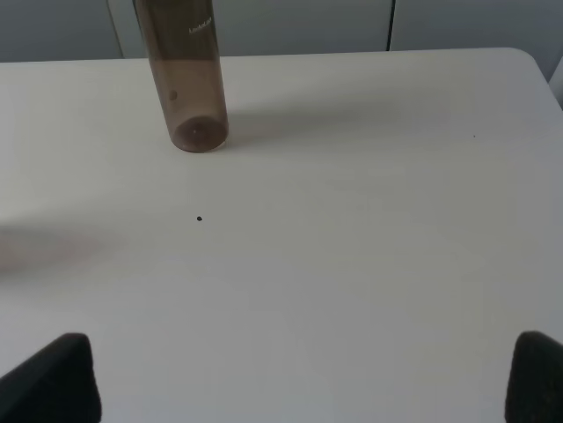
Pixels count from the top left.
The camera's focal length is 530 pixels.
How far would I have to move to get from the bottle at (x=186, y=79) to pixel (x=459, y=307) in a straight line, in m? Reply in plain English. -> Measured in 3D, the distance from the bottle at (x=186, y=79) to pixel (x=459, y=307) is 0.309 m.
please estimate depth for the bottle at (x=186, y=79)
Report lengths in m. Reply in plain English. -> By my estimate, the bottle at (x=186, y=79) is 0.496 m from the camera.
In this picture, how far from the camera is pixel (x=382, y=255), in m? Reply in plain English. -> Along the camera's viewing axis, pixel (x=382, y=255) is 0.461 m out.
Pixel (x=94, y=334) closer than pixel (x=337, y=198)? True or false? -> True
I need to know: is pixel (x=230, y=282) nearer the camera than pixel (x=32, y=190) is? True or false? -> True
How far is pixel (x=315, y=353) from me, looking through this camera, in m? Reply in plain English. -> Looking through the camera, pixel (x=315, y=353) is about 0.399 m away.
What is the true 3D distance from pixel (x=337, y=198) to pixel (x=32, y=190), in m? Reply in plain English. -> The vector from pixel (x=337, y=198) to pixel (x=32, y=190) has a length of 0.296 m.
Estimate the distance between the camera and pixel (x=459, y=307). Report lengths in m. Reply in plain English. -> Relative to the camera, pixel (x=459, y=307) sits at a depth of 0.424 m.
